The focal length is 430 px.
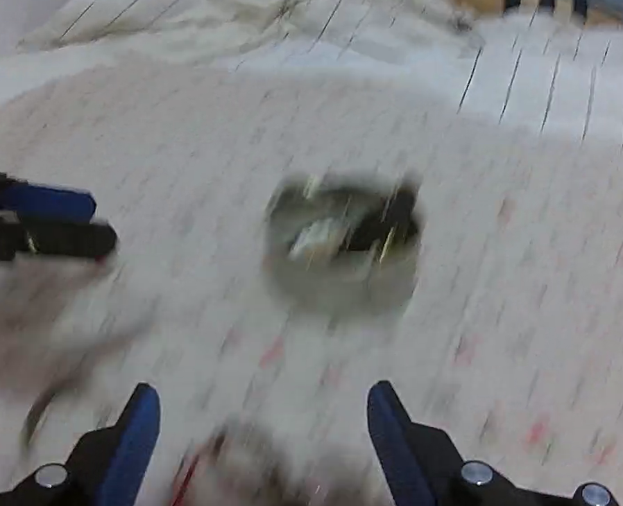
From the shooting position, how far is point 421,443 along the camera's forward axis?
0.294ft

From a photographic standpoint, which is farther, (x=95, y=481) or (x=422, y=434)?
(x=422, y=434)

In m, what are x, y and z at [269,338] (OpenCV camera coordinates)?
(-0.024, 0.049, 0.243)

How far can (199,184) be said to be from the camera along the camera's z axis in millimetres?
369

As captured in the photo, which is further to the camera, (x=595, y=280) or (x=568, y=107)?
(x=568, y=107)

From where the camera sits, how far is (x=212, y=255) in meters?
0.298

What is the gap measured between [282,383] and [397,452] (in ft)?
0.424

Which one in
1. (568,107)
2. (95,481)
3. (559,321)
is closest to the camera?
(95,481)

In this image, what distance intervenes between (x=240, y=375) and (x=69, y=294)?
156 mm

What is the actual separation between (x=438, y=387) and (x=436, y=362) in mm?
15

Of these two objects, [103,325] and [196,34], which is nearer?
[103,325]

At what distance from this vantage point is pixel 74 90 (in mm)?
497

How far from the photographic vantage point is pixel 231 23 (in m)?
0.726

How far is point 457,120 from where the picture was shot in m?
0.436

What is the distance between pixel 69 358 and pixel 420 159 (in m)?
0.326

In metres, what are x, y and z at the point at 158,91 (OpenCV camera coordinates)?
(-0.216, -0.241, 0.564)

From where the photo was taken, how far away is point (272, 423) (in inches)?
7.86

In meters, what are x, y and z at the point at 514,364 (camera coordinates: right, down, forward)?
(0.113, 0.059, 0.210)

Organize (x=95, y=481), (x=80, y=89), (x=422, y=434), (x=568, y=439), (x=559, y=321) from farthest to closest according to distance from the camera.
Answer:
(x=80, y=89) > (x=559, y=321) > (x=568, y=439) > (x=422, y=434) > (x=95, y=481)

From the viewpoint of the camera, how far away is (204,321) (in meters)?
0.250

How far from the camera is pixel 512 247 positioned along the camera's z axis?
0.286 meters

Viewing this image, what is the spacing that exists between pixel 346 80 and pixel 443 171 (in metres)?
0.239

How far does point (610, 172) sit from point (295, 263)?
1.060 ft
